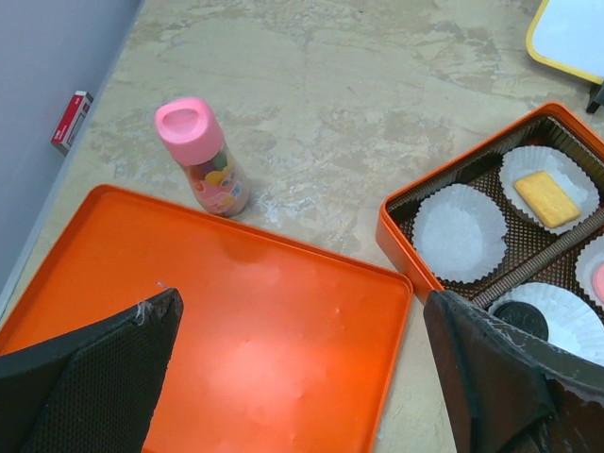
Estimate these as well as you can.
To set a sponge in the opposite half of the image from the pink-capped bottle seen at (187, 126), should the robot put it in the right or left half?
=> right
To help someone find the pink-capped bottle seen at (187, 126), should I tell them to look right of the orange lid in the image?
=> no
